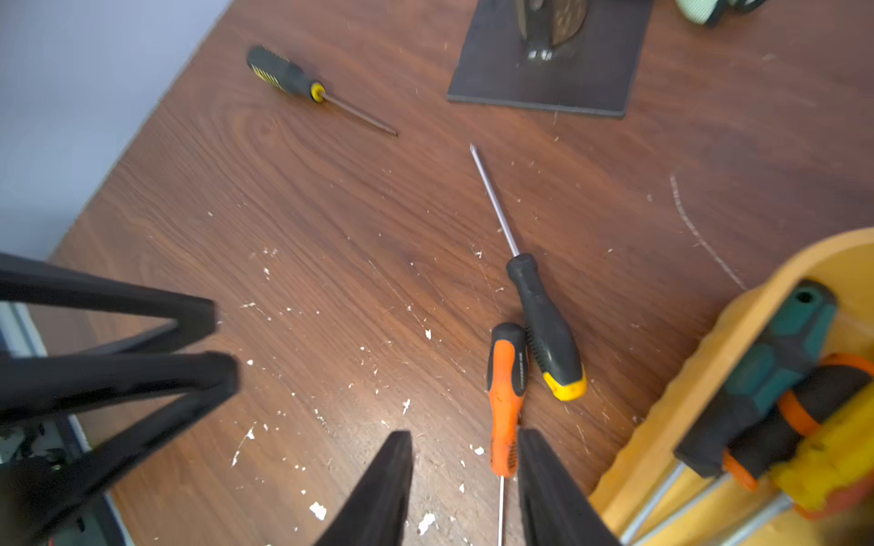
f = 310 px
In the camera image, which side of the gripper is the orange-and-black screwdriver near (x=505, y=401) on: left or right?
Right
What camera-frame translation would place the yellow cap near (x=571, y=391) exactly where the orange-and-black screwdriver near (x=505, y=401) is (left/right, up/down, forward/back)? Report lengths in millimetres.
36 millimetres to the left; 9 millimetres down; 9 millimetres forward
